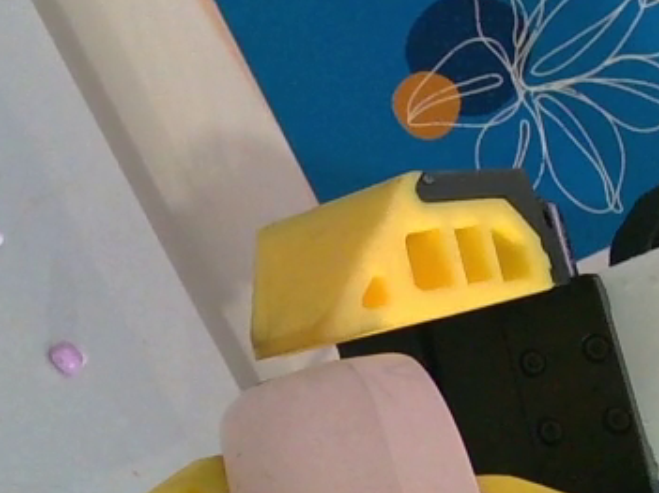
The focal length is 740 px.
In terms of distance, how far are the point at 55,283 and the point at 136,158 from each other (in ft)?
0.833

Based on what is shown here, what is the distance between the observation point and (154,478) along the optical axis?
51.6cm

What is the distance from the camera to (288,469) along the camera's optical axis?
0.245 feet

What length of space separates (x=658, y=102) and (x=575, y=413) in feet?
1.783

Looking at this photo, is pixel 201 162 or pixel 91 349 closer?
pixel 91 349

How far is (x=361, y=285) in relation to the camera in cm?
11.1

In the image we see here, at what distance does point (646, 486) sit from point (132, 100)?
669 mm

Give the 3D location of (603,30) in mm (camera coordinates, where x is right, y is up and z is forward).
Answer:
(239, 188, 627)

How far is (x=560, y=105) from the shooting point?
2.119ft

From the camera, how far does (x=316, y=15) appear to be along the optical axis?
68.3cm

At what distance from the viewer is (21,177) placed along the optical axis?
538 mm

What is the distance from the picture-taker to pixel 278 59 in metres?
0.698

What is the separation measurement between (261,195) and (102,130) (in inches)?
6.62

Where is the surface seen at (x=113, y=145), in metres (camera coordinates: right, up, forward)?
(-0.211, 0.100, 0.732)

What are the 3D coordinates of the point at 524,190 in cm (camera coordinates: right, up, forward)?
(4.0, 1.2, 14.9)

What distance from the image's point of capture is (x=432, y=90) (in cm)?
67.0

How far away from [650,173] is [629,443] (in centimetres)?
53.9

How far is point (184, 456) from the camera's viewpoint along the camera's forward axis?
55.8 centimetres

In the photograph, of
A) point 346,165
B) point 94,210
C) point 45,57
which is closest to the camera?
point 94,210

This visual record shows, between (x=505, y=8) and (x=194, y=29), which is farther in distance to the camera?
(x=194, y=29)

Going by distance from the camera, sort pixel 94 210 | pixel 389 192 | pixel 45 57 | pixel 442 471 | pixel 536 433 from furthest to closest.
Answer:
pixel 45 57
pixel 94 210
pixel 536 433
pixel 389 192
pixel 442 471

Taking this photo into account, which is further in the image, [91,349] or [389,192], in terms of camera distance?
[91,349]

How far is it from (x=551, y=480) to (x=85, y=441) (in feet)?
1.237
